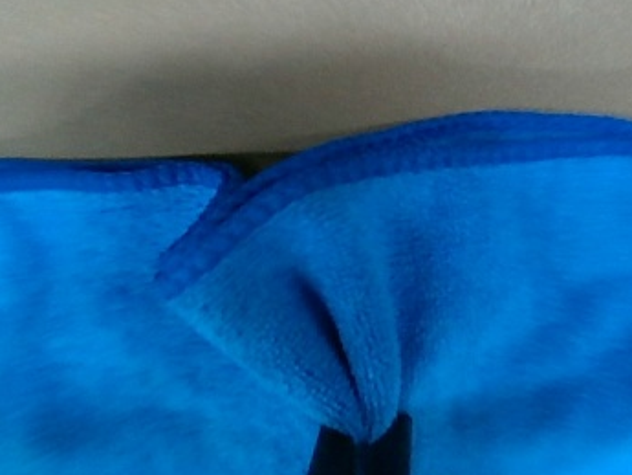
farther from camera (point (332, 296) vs point (118, 231)):
point (118, 231)
nearer the camera, point (21, 446) or point (317, 41):
point (317, 41)
estimated depth of point (220, 44):
171 millimeters
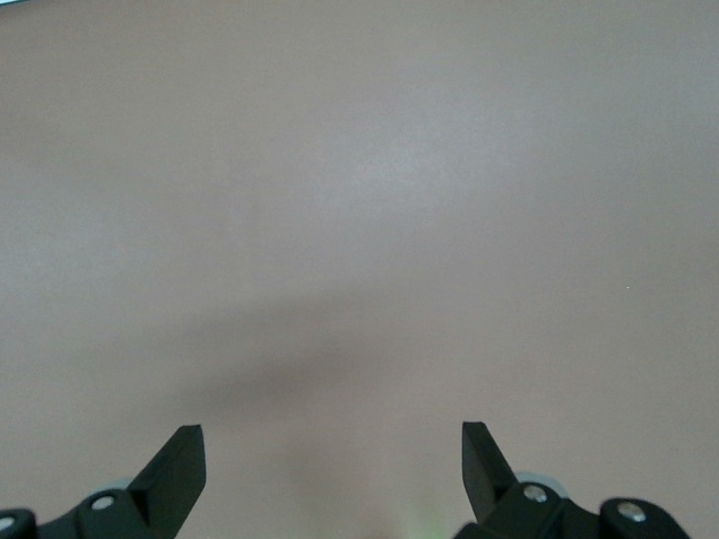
estimated depth of point (76, 311):
666 millimeters
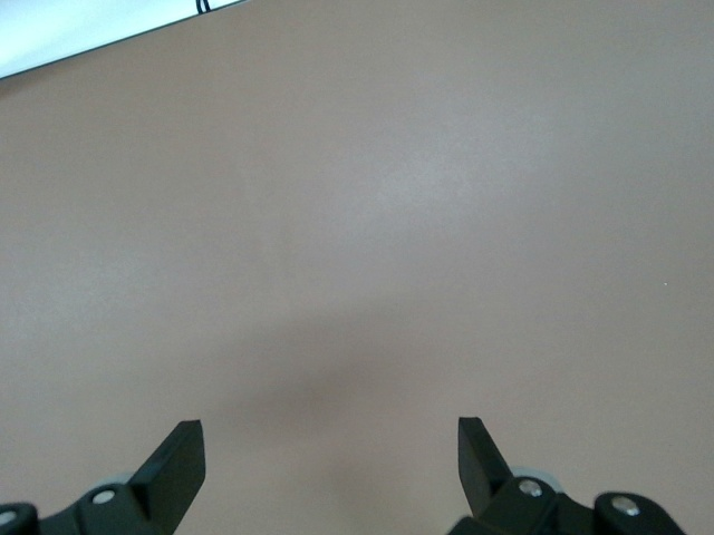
estimated depth of point (397, 80):
635 millimeters
